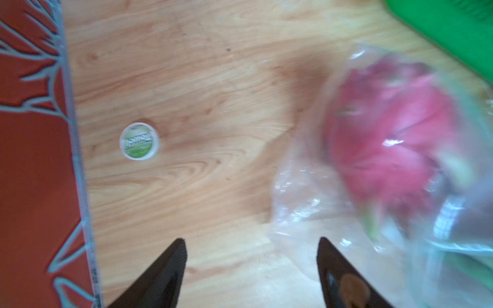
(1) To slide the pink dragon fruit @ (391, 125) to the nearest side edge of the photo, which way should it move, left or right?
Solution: Right.
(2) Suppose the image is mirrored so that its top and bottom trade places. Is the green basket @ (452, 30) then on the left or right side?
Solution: Right.
